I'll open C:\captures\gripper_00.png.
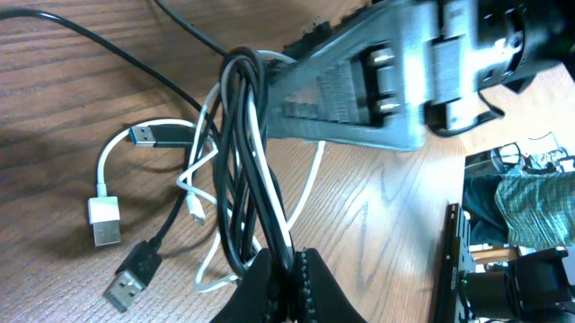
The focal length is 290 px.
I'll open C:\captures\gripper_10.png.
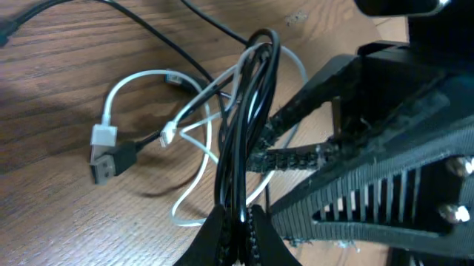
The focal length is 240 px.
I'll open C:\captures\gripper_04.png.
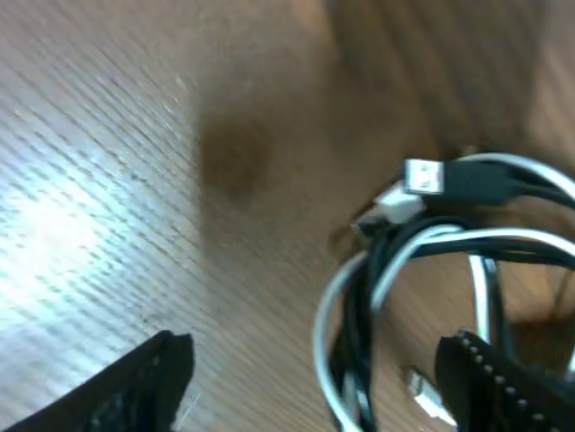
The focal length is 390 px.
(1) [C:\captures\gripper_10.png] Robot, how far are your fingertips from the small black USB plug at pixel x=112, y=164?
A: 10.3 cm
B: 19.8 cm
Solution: A
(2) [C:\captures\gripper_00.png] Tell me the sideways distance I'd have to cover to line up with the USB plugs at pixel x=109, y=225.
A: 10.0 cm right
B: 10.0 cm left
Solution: B
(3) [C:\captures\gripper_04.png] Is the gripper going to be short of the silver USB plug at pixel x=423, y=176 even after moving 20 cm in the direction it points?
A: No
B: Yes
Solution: A
